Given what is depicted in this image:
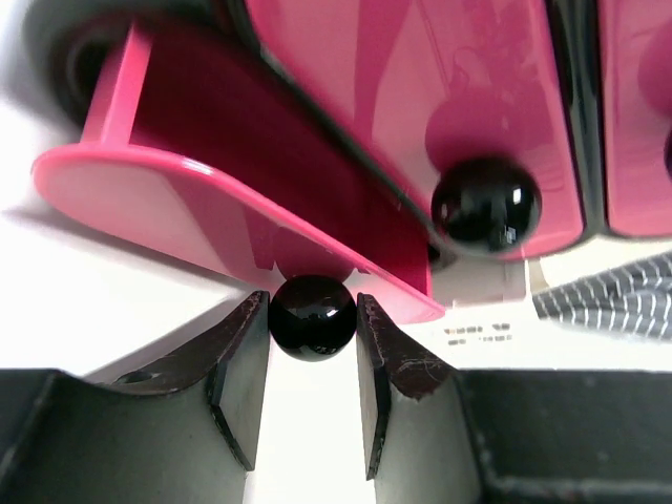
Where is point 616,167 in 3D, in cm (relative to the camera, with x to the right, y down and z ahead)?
(8.7, -2.7, 12.3)

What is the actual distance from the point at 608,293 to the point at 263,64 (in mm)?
268

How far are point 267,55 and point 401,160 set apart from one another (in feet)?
0.163

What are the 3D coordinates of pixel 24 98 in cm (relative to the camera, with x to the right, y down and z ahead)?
(-8.0, -4.1, 10.7)

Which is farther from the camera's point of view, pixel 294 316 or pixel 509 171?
pixel 294 316

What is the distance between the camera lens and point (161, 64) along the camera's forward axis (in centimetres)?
9.5

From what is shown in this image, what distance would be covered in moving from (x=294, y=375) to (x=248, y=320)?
0.077m

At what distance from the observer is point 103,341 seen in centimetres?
11.3

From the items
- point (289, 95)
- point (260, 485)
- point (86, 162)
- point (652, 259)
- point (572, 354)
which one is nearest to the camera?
point (86, 162)

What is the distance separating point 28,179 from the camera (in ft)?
0.343

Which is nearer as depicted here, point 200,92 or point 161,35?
point 161,35

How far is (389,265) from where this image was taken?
22.0 cm

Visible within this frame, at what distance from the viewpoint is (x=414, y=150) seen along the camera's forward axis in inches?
4.58

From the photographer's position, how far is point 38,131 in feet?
0.355

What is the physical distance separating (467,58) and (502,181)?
3.7cm

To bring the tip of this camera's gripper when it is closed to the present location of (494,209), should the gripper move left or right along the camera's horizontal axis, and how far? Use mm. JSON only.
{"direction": "right", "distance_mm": 51}

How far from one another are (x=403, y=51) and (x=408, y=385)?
6.6 centimetres

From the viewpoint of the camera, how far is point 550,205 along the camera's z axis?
5.72 inches

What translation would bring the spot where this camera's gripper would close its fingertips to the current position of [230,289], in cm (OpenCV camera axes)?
(-3.2, -0.4, 0.8)

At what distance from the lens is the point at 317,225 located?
0.607 feet

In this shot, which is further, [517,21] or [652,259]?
[652,259]

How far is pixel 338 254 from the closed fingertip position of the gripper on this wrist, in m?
0.032

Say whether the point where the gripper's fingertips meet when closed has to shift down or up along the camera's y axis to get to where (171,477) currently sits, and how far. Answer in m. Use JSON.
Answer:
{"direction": "down", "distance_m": 0.018}

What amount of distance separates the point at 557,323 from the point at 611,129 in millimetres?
198

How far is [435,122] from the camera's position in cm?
10.5

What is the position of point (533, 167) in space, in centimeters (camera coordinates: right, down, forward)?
(6.2, -2.7, 12.3)

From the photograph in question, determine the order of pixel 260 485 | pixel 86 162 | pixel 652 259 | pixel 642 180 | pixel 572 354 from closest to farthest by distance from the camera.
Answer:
pixel 86 162, pixel 642 180, pixel 260 485, pixel 652 259, pixel 572 354
